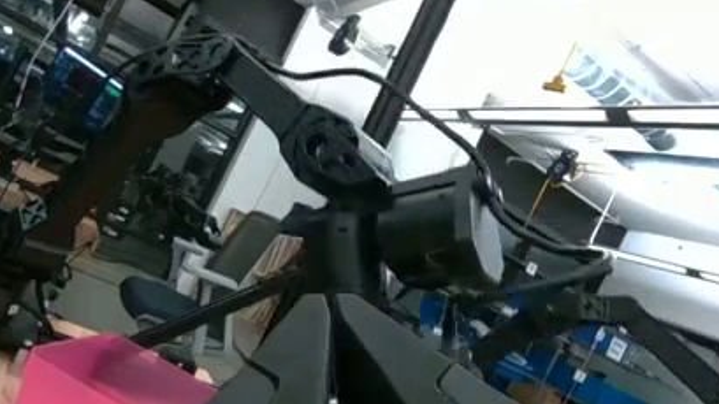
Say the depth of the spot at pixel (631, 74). 3.51 metres.
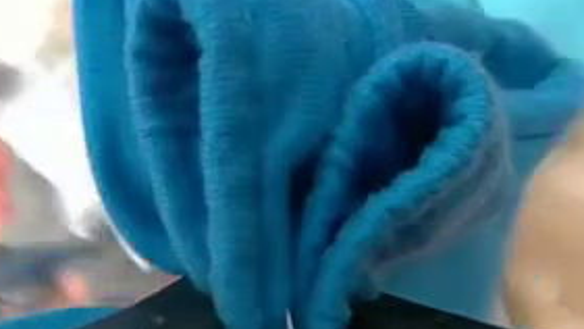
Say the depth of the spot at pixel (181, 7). 0.09 metres.
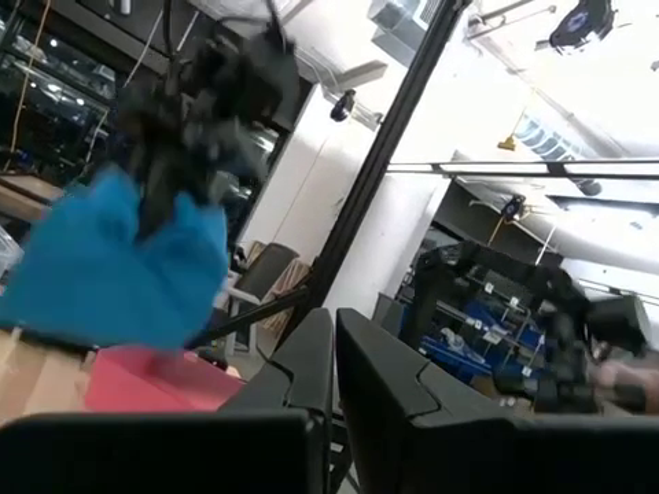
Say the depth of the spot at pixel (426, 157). 3.70 metres.
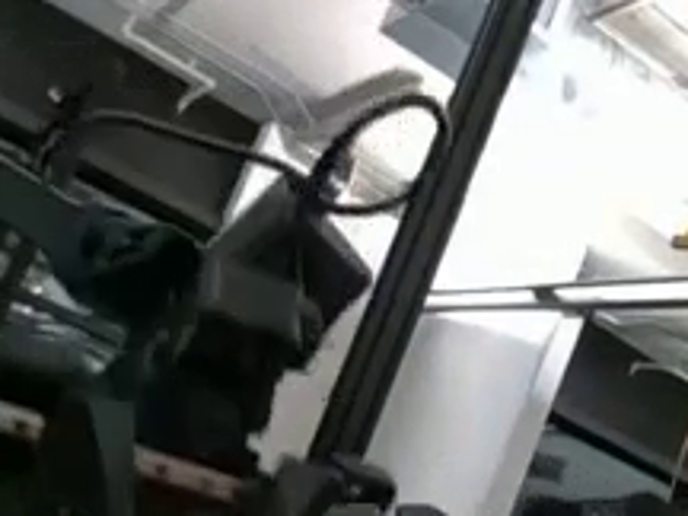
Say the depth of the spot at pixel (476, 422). 4.38 metres.
